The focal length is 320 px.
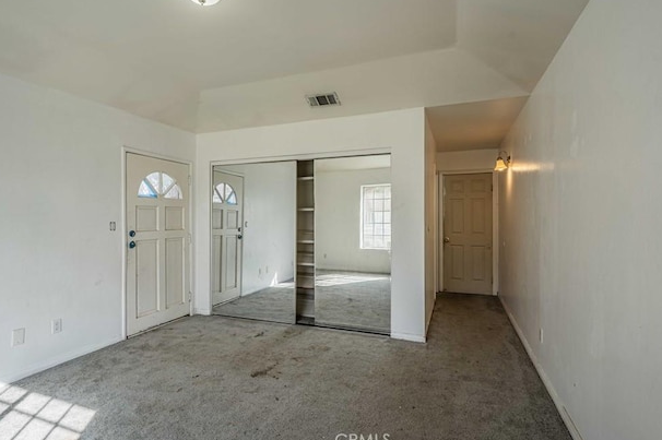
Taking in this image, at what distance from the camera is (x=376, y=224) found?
161 inches

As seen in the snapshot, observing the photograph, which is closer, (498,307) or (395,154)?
(395,154)

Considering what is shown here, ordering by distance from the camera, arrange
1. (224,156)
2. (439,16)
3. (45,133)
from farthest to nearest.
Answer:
(224,156) → (45,133) → (439,16)

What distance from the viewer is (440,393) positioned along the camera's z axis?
2332 mm

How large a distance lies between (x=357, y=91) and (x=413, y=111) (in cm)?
64

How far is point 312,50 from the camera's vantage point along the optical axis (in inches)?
103

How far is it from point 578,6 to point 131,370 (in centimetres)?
394

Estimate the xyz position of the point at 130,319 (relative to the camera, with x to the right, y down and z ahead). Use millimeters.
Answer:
(-2130, 1053, 3380)

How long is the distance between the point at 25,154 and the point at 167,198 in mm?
1403

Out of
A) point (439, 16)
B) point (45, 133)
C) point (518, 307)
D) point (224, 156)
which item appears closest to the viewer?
point (439, 16)

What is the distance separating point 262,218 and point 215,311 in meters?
1.38

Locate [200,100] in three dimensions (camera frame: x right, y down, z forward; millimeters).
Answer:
(-1444, -1316, 3505)

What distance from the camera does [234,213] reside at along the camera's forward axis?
14.3 feet

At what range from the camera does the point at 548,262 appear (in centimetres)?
236

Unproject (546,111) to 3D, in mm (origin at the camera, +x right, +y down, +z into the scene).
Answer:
(1610, -809, 2411)

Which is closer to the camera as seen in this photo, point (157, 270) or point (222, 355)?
point (222, 355)

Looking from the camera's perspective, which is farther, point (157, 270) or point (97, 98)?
point (157, 270)

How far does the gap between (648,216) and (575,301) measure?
0.87 metres

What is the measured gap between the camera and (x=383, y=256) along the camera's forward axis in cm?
391

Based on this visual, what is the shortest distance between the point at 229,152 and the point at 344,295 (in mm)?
2450

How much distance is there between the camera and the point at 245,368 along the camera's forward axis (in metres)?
2.69

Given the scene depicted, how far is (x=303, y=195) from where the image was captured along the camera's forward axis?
3.95 meters

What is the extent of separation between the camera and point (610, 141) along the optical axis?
1.46m
